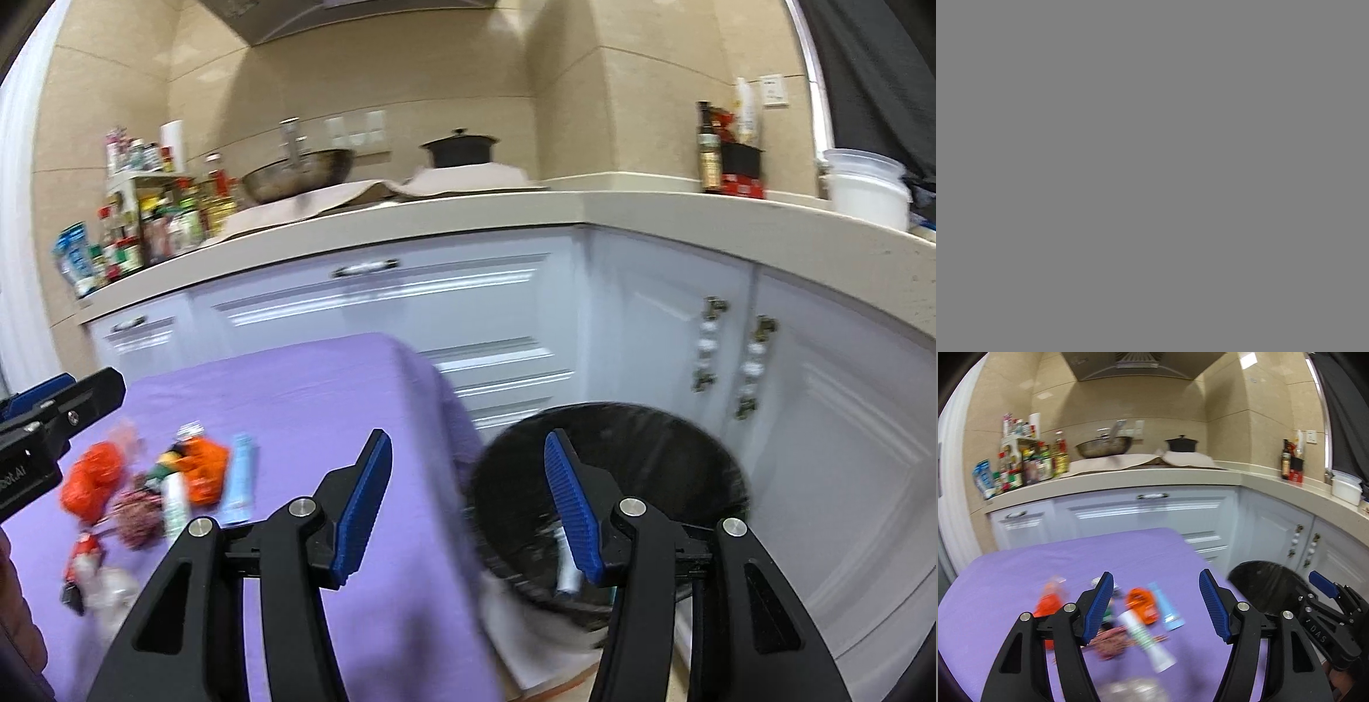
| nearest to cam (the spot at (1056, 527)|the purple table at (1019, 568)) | The purple table at (1019, 568). |
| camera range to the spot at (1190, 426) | 40.1 in. |
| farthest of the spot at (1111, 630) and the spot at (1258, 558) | The spot at (1258, 558). |
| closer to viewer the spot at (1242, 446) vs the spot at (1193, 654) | The spot at (1193, 654). |
